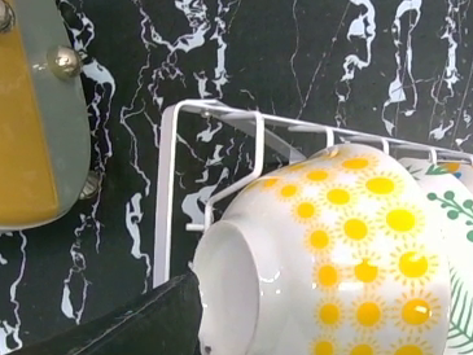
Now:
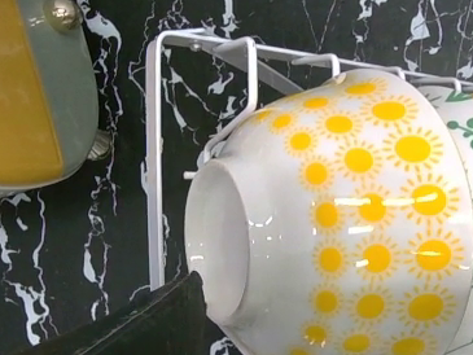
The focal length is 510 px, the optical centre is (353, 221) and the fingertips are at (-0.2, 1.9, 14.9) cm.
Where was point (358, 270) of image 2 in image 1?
[352, 323]
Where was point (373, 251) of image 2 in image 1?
[366, 308]
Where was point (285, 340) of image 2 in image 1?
out of view
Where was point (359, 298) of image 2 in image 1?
[352, 348]
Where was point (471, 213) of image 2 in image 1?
[447, 276]
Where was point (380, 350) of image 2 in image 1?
out of view
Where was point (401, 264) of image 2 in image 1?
[388, 319]
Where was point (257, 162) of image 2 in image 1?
[266, 225]
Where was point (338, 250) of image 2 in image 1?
[336, 306]
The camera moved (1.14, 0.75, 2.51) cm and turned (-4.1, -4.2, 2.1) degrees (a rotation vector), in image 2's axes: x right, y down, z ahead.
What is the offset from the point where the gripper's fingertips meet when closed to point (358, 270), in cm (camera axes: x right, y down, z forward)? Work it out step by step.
Match in image 1: (352, 323)
Lens distortion: small
Without the rotation = (352, 323) rotated by (4.1, 4.2, -2.1) degrees = (392, 285)
Shift in x = 392 - 358 = 34 px
Pixels from centre = 392 - 353 = 39 px
Depth = (focal length * move right - pixels from centre * move ahead) / shift = (510 * 1.14 - 39 * 2.51) / 34 = (581.4 - 97.89) / 34 = 483.51 / 34 = 14.2 cm
Right of the camera = (x - centre x) * depth / focal length = (358 - 353) * 14.2 / 510 = 0.1 cm
Down from the camera = (y - centre y) * depth / focal length = (270 - 221) * 14.2 / 510 = 1.4 cm
From the fingertips = (right, down, depth) - fingertips = (0.1, 1.4, 14.2) - (-0.2, 1.9, 14.9) = (0.3, -0.5, -0.7) cm
Would the fingertips close on that exact spot? yes
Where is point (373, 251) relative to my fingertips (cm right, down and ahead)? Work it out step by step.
Match in image 1: (366, 308)
Lens distortion: small
Without the rotation = (366, 308) rotated by (4.1, 4.2, -2.1) degrees = (406, 270)
Shift in x = 406 - 373 = 33 px
Pixels from centre = 406 - 353 = 53 px
Depth = (focal length * move right - pixels from centre * move ahead) / shift = (510 * 1.14 - 53 * 2.51) / 33 = (581.4 - 133.03) / 33 = 448.37 / 33 = 13.6 cm
Right of the camera = (x - centre x) * depth / focal length = (373 - 353) * 13.6 / 510 = 0.5 cm
Down from the camera = (y - centre y) * depth / focal length = (251 - 221) * 13.6 / 510 = 0.8 cm
From the fingertips = (right, down, depth) - fingertips = (0.5, 0.8, 13.6) - (-0.2, 1.9, 14.9) = (0.7, -1.1, -1.3) cm
Would the fingertips close on that exact spot? maybe
